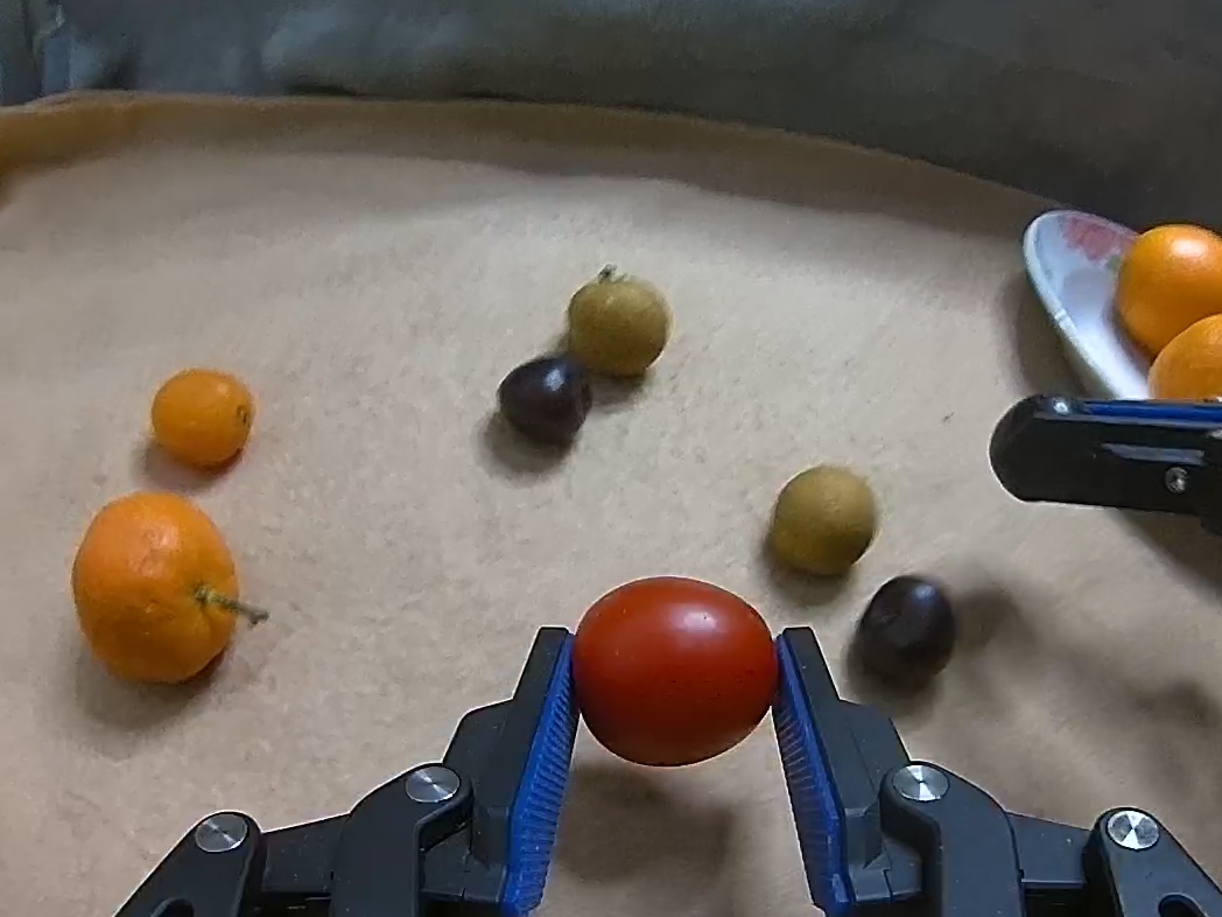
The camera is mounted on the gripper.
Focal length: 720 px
In the picture, would the red cherry tomato at (674, 659) be moved right or left to get to the plate at (1069, 249)?
Answer:
right
Is the width of the red cherry tomato at (674, 659) small enough for fingers that open to 4.7cm? (Y/N)
Answer:
Y
To reach the plate at (1069, 249), which is stationary, would the red cherry tomato at (674, 659) move closer to the camera or farther from the camera?
Answer:
farther
To get the plate at (1069, 249) onto the red cherry tomato at (674, 659), is the required image direction down or up?
Answer:
down
